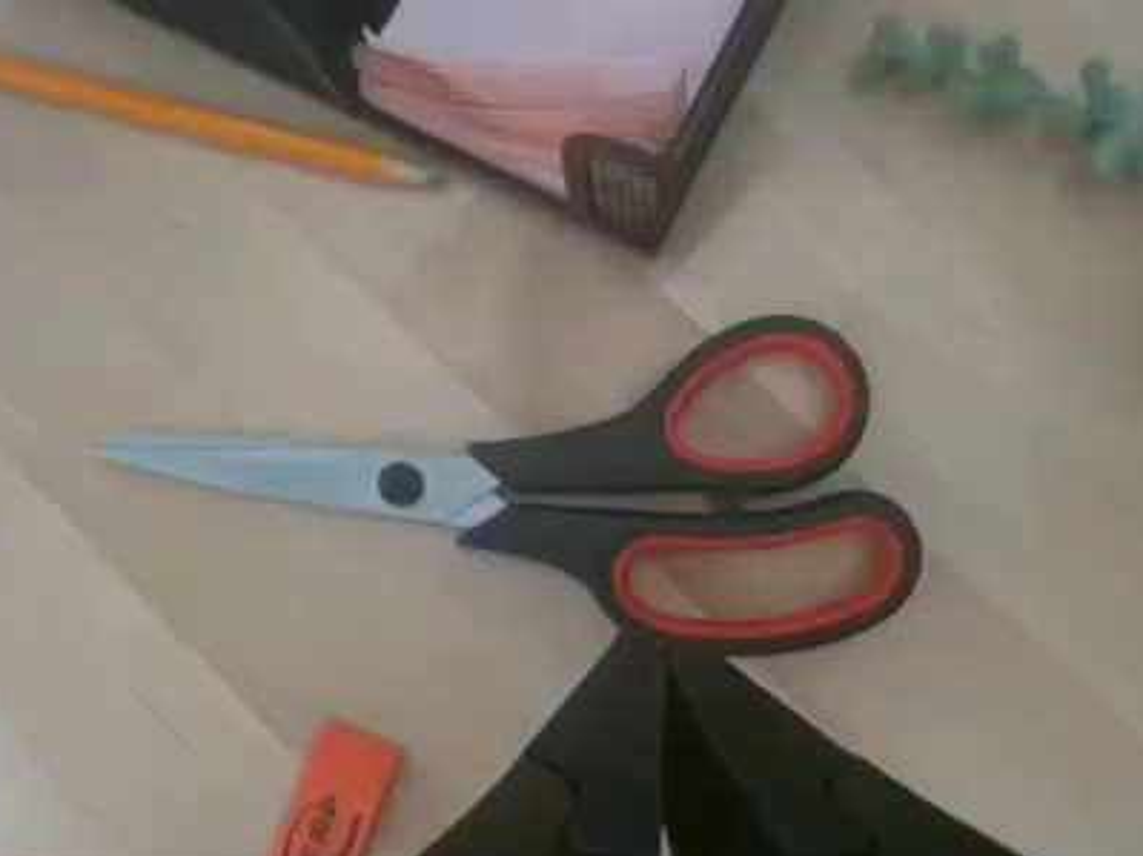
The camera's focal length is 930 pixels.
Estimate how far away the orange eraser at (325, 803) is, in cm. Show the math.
True size ≈ 2.1 cm
Endpoints: (293, 790), (372, 822)
Apparent size = √((372 − 293)² + (822 − 790)²) = 85 px
Depth = focal length × true size / apparent size = 930 × 2.1 / 85 = 23.0 cm
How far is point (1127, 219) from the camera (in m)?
0.210
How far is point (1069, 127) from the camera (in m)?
0.210
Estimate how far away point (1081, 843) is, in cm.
20.6
